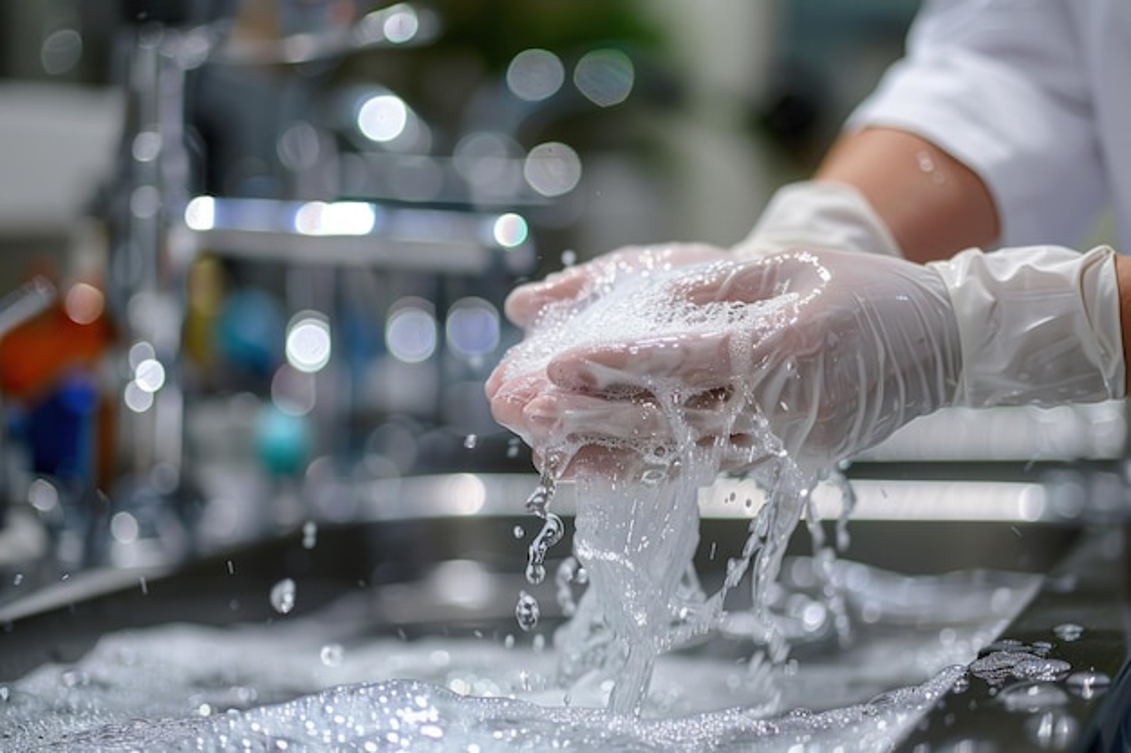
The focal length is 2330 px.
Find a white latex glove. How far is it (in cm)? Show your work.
Location: (841, 351)
Edges: (494, 405), (1117, 313)
Size in the image = √((1117 − 494)² + (405 − 313)²) = 630 px
Physical size ≈ 22.0 cm
Distance = focal length × physical size ÷ size in the image = 2330 × 22.0 ÷ 630 = 81.4 cm
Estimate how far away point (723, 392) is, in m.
0.796
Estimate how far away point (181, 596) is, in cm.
101.3
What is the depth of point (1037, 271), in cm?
84.1
